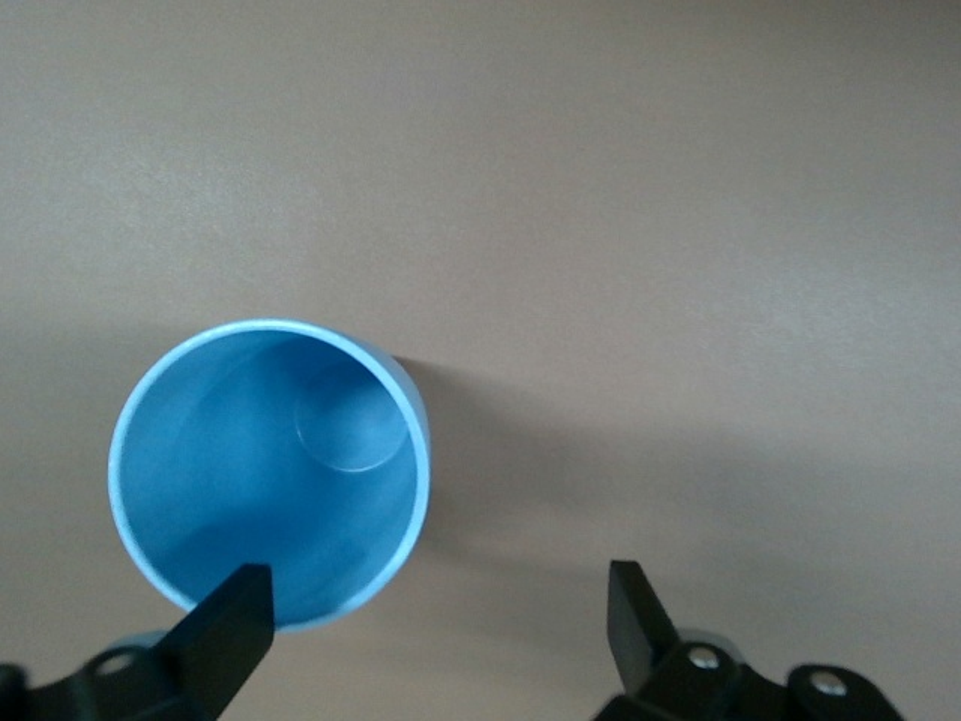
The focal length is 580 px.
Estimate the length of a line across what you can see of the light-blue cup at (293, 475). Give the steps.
Real size ≈ 7.4 cm
Endpoints: (113, 438), (427, 503)
Size in pixels = sqrt((427 - 113)^2 + (503 - 438)^2) = 321 px
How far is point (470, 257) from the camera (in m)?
0.244
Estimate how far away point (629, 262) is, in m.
0.246
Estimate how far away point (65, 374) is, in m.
0.240
